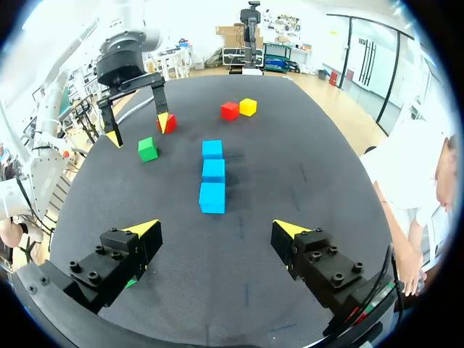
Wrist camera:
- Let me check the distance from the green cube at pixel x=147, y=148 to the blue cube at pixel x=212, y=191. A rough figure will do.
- 148 millimetres
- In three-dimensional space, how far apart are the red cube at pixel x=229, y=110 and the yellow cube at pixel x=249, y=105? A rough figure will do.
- 49 millimetres
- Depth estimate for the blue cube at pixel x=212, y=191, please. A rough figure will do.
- 184 millimetres
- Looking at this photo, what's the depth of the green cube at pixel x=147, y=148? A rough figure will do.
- 245 millimetres
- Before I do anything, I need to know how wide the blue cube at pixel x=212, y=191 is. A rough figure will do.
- 30 millimetres
